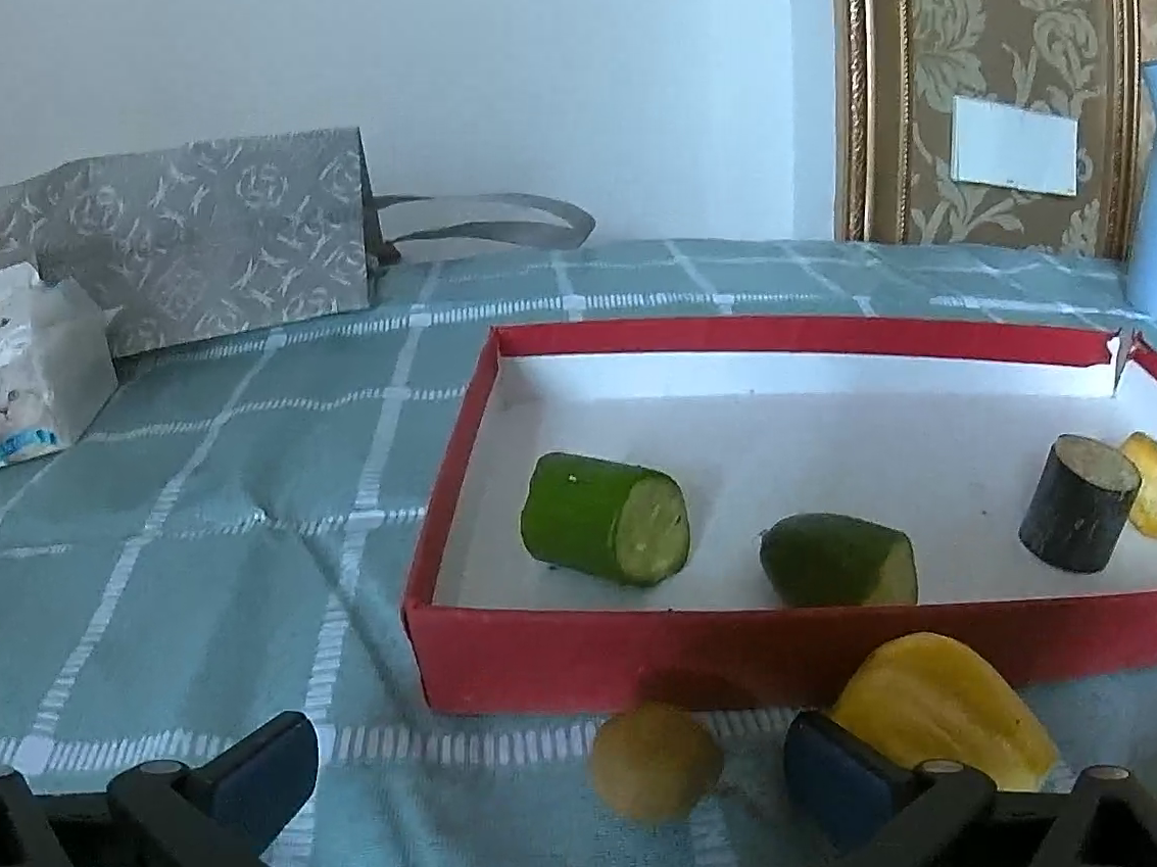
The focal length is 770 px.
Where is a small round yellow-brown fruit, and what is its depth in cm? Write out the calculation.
Position in the image: (654, 762)
Opposite edges: (605, 806), (698, 720)
Size in pixels = √((698 − 605)² + (806 − 720)²) = 127 px
Physical size ≈ 2.6 cm
Depth = focal length × physical size / size in pixels = 770 × 2.6 / 127 = 15.8 cm
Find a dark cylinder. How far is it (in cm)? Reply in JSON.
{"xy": [1077, 501], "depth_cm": 20.1}
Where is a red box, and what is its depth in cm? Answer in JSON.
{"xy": [782, 653], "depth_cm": 16.2}
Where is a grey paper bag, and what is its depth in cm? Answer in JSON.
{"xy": [184, 251], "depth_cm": 41.2}
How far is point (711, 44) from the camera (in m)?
0.632
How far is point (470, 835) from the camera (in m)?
0.154
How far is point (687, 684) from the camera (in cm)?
17.0
